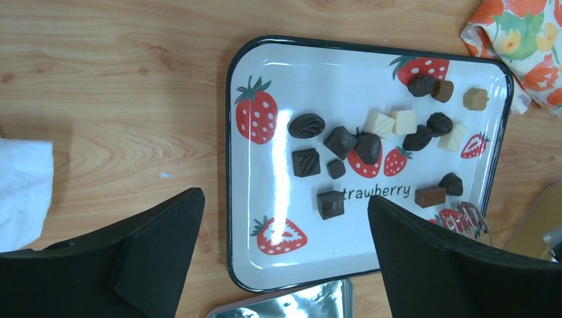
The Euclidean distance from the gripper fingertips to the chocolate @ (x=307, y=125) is 15 centimeters.
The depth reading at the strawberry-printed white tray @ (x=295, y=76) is 28 centimeters.
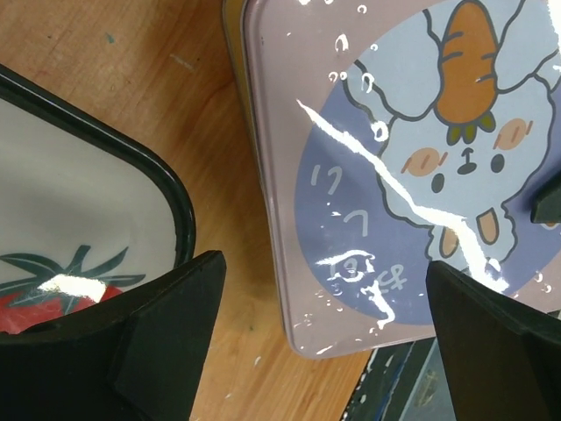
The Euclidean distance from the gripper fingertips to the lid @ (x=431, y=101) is 8 centimeters.
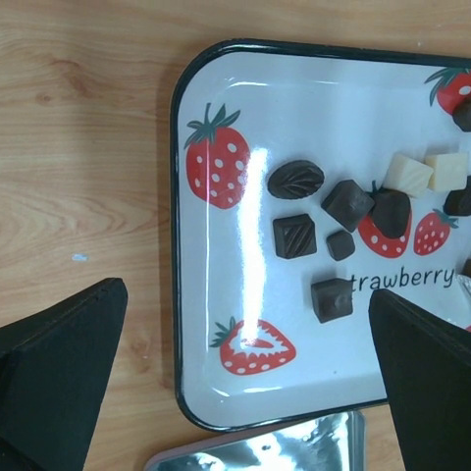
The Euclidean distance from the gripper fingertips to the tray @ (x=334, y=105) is 17 centimeters.
